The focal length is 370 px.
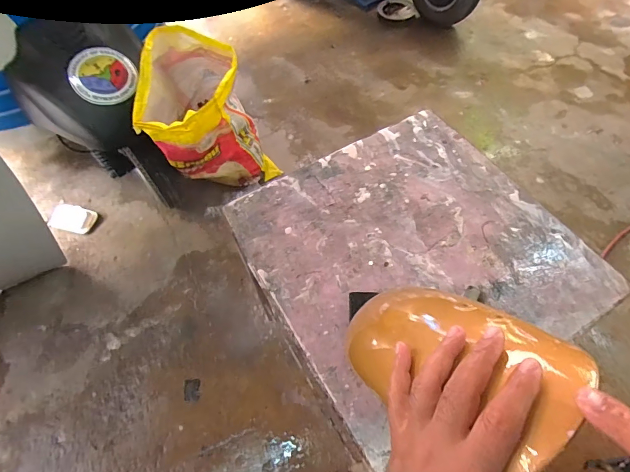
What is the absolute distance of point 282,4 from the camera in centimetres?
241.6

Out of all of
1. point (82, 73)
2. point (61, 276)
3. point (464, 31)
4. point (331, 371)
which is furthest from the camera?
point (464, 31)

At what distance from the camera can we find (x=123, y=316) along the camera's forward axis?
1424 millimetres

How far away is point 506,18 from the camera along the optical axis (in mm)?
2231

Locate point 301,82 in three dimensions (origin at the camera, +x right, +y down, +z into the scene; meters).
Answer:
(-0.075, -0.844, 2.062)

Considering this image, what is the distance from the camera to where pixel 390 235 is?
77.6cm

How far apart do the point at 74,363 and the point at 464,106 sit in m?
2.051

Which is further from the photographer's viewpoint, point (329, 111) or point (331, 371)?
point (329, 111)

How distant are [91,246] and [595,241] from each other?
209.7 cm

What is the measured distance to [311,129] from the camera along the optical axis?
6.220 feet

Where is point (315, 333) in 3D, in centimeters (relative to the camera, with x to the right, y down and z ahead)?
(0.1, 17.8, 68.0)

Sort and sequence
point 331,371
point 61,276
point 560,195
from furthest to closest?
point 560,195
point 61,276
point 331,371

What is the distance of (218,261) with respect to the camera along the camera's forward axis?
152.6 centimetres

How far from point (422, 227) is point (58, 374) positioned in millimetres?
1346

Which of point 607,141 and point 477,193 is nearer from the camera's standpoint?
point 477,193

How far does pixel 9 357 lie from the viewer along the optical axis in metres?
1.353

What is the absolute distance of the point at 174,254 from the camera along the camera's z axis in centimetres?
155.8

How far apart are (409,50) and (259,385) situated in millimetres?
1957

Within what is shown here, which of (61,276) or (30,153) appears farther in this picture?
(30,153)

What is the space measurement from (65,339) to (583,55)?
9.201 feet

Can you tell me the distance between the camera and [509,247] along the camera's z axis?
29.61 inches

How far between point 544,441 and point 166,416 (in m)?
1.303

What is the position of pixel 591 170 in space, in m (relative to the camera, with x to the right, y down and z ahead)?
(1.229, -0.292, 1.662)
